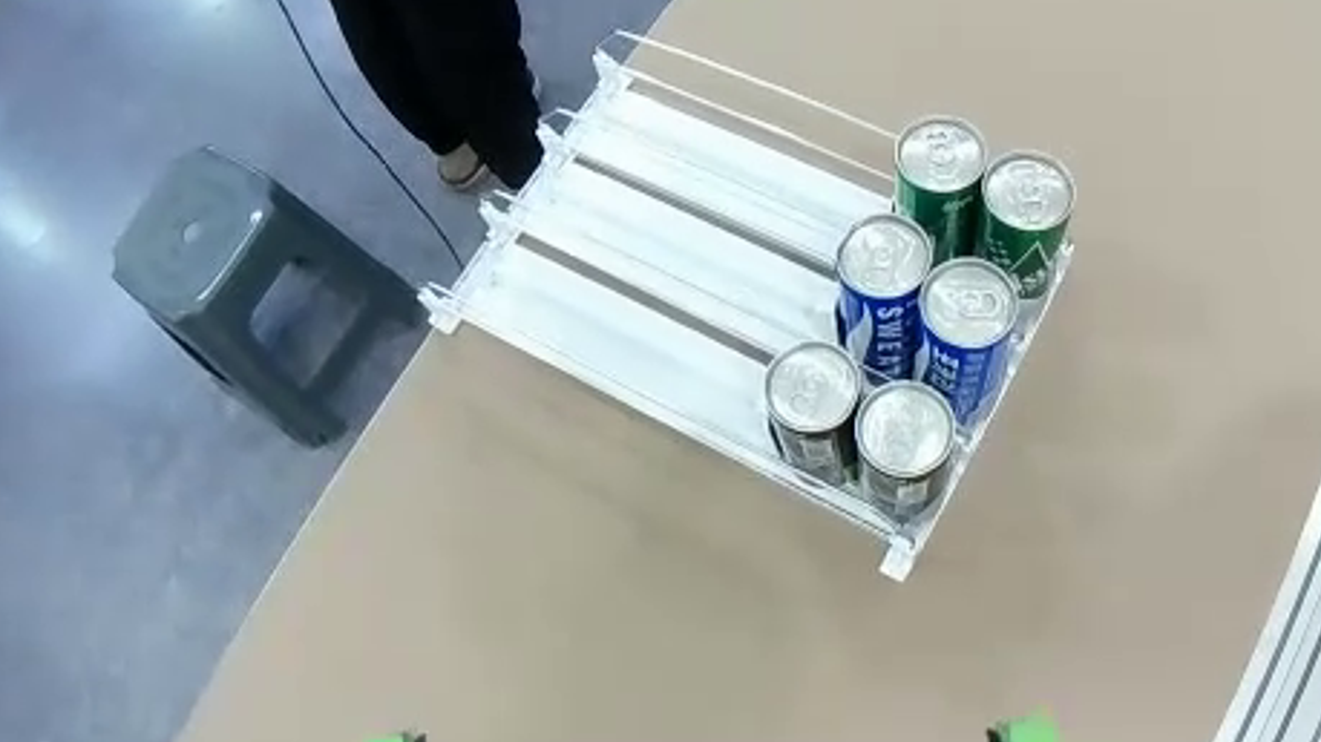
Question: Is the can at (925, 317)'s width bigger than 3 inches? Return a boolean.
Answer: False

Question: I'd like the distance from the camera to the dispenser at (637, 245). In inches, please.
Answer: 28.4

